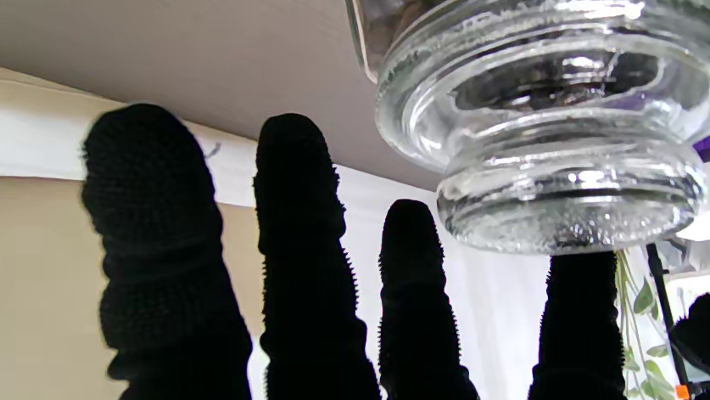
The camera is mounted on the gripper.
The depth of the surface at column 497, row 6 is 83 millimeters.
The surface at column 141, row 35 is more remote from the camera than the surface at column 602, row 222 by 222 millimeters.
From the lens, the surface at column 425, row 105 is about 100 millimeters away.
